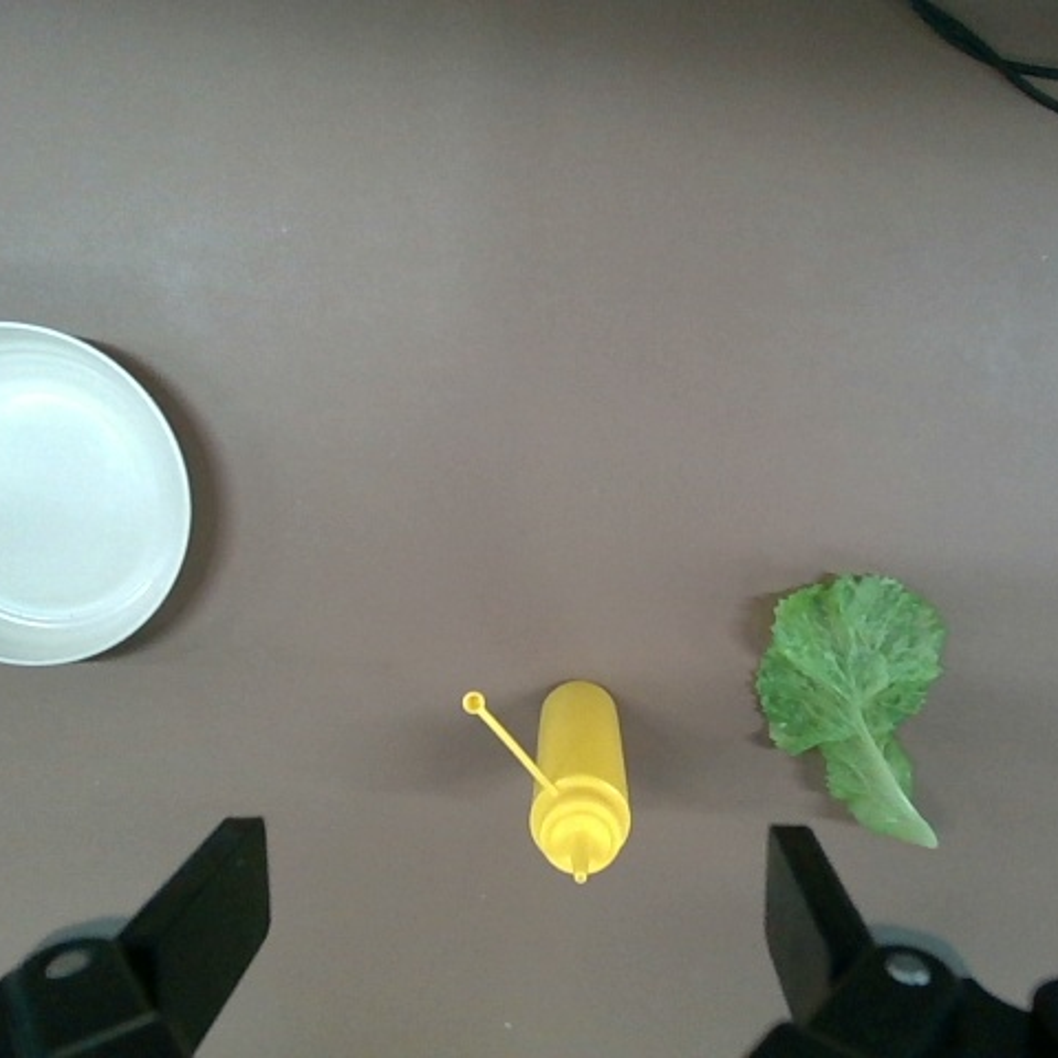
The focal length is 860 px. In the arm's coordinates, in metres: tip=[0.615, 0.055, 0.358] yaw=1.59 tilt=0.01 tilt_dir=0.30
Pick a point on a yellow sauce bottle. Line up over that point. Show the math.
Yellow sauce bottle: at (583, 816)
Spot straight below the gripper: (555, 555)
Gap right in the picture: about 0.013 m
Gap up in the picture: about -0.097 m
Picture right, in the arm's axes = (cos(yaw), sin(yaw)) = (cos(1.59), sin(1.59)) = (-0.019, 1.000)
Picture up, in the arm's axes = (-sin(yaw), cos(yaw)) = (-1.000, -0.019)
Move = gap right * picture right + gap up * picture up = 0.013 * (-0.019, 1.000) + (-0.097) * (-1.000, -0.019) = (0.097, 0.015) m
New position = tip + move = (0.615, 0.055) + (0.097, 0.015) = (0.712, 0.070) m
Length of the move = sqrt(0.097^2 + 0.015^2) = 0.098 m
Lined up already (within 0.02 m)? 0.098 >= 0.02, so no
